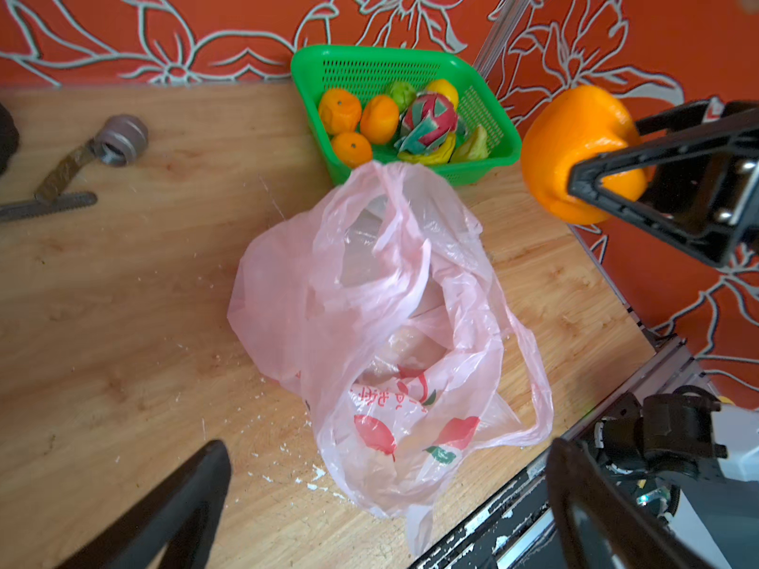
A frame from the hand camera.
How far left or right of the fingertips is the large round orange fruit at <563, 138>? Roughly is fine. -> Estimate: 10 cm right.
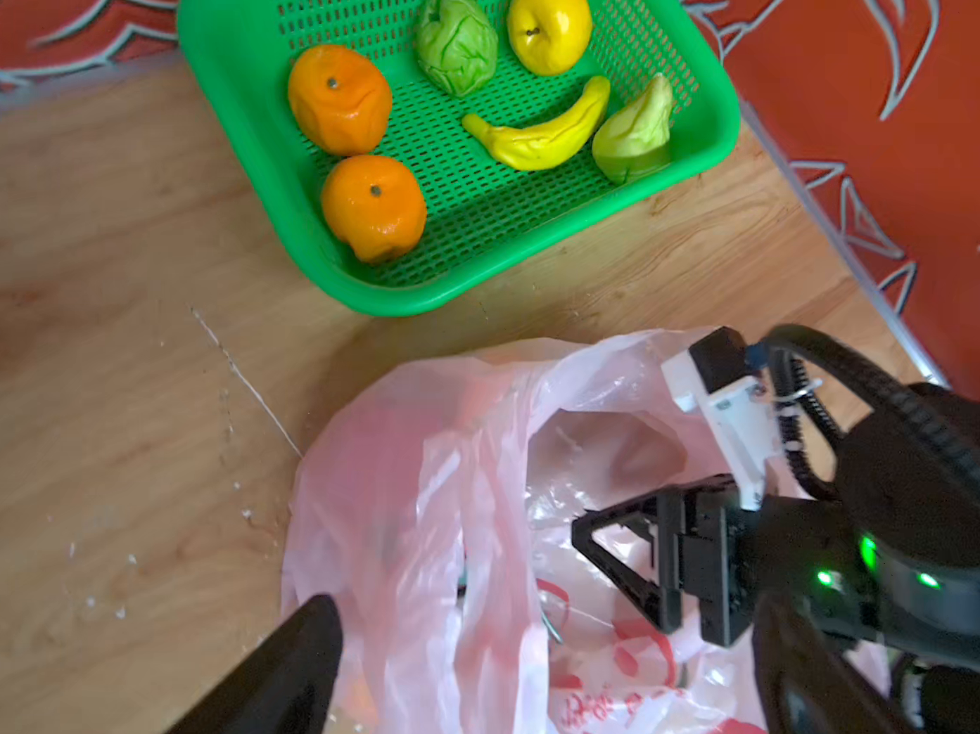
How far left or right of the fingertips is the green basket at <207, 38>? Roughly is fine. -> Estimate: 21 cm left.
